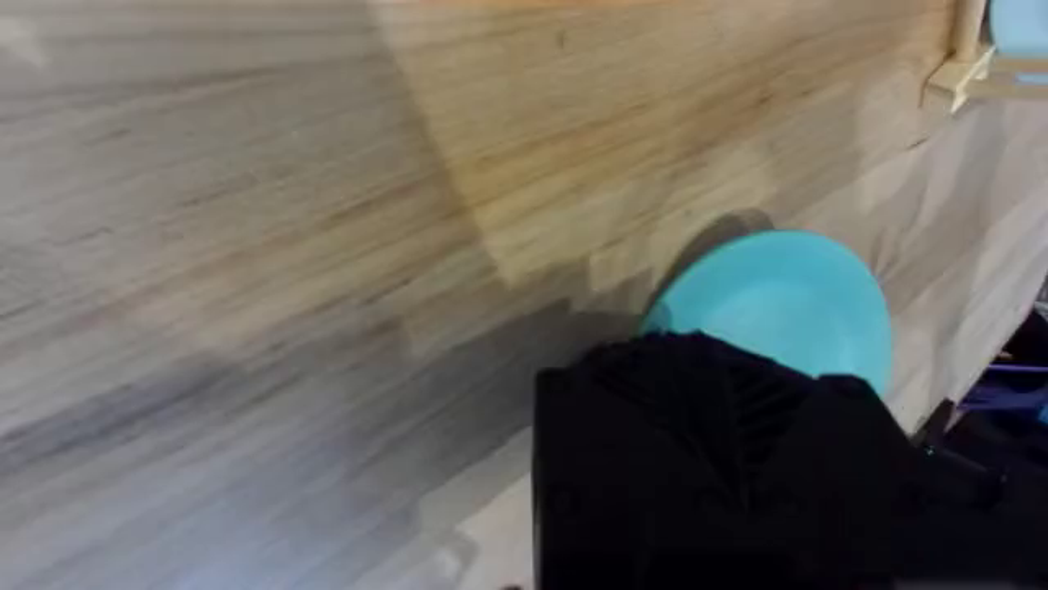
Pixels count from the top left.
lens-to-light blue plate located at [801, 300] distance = 21.2 cm.
